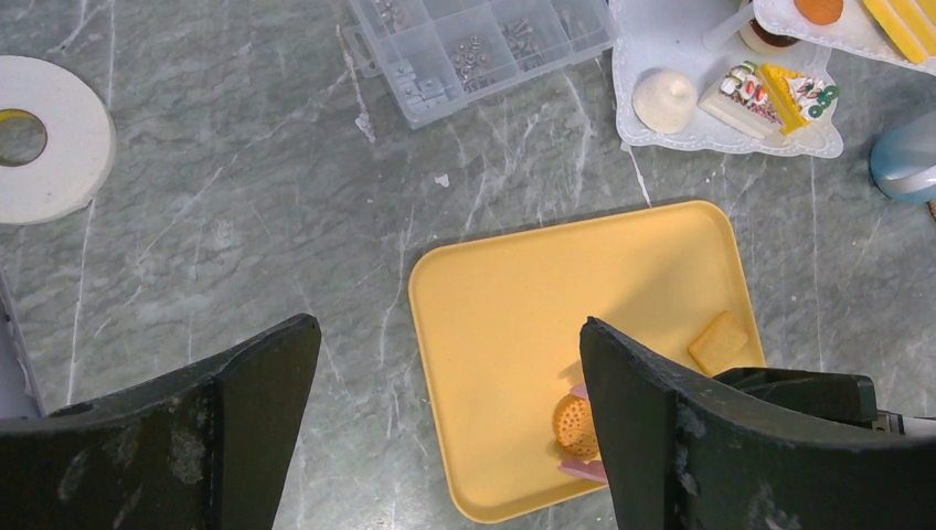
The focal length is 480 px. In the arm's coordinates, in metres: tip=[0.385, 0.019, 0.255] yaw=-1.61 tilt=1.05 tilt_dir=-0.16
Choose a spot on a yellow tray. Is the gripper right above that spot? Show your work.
Yellow tray: at (638, 269)
Where the gripper would land: (402, 333)
Error right in the picture ≈ 0.211 m
Error up in the picture ≈ 0.059 m
Picture right, in the arm's axes = (cos(yaw), sin(yaw)) = (cos(-1.61), sin(-1.61)) = (-0.039, -0.999)
Picture up, in the arm's axes = (-sin(yaw), cos(yaw)) = (0.999, -0.039)
Move = error right * picture right + error up * picture up = 0.211 * (-0.039, -0.999) + 0.059 * (0.999, -0.039) = (0.051, -0.213) m
Target = tip + move = (0.385, 0.019) + (0.051, -0.213) = (0.436, -0.194) m
Distance to move = sqrt(0.051^2 + (-0.213)^2) = 0.219 m
Lined up (within 0.02 m)? 0.219 >= 0.02, so no
